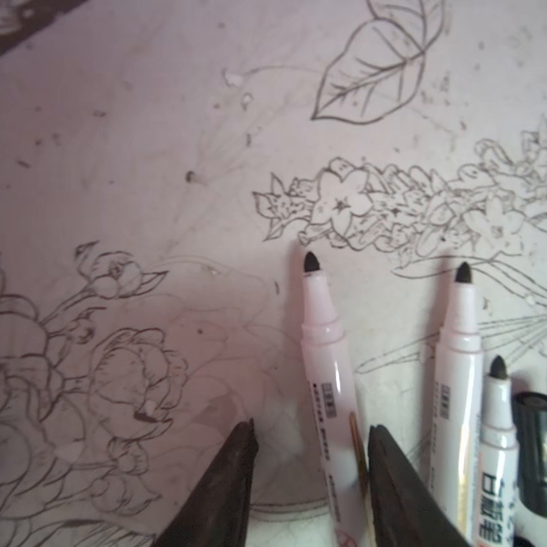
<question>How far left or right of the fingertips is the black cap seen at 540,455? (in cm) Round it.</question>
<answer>8 cm right.</answer>
